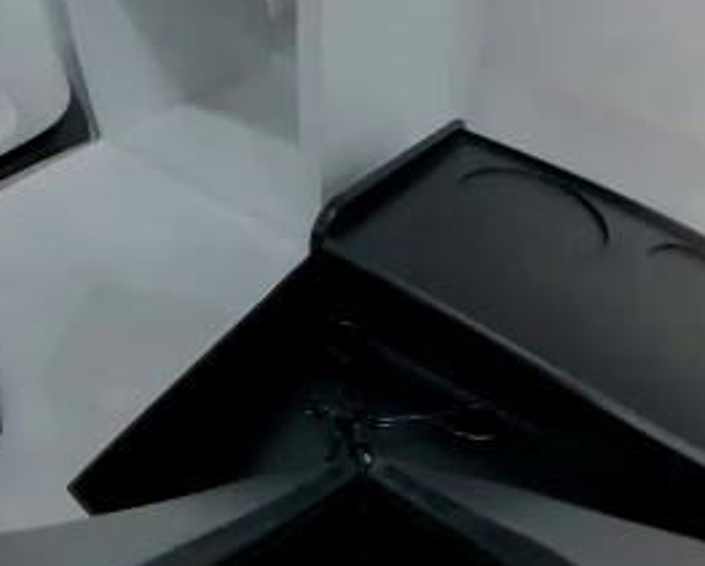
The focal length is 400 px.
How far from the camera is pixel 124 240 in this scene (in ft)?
0.881

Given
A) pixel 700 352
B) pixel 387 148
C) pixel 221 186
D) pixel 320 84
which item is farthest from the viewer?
pixel 221 186

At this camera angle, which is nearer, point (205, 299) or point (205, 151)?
point (205, 299)

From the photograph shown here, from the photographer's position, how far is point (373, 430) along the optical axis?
0.178 meters

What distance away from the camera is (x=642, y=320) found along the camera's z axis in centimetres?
14.8

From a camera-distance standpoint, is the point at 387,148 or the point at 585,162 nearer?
the point at 387,148

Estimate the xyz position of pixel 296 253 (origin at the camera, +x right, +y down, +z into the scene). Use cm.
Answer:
(-3.7, -1.9, 26.4)

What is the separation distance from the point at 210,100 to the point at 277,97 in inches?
2.92

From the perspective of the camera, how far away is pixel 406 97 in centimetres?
24.9

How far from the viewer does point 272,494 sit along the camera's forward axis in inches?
3.46

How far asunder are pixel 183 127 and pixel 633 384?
406mm

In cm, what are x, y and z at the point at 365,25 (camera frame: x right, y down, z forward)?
(0.6, -12.8, 18.2)

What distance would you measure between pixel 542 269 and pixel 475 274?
0.032 m

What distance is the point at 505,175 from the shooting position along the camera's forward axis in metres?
0.216

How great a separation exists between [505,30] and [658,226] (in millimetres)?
230

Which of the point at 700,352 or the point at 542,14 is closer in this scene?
the point at 700,352

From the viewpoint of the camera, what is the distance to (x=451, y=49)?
270mm

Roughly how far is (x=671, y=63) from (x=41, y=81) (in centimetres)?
87.3

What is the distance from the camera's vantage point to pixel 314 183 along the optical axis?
224 mm

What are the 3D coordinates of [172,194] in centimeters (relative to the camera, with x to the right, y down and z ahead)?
(-14.4, -7.0, 30.8)

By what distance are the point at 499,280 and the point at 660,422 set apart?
3.20 inches

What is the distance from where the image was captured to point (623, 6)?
0.797 feet

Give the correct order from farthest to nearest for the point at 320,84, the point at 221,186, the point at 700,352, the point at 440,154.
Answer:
the point at 221,186, the point at 440,154, the point at 320,84, the point at 700,352
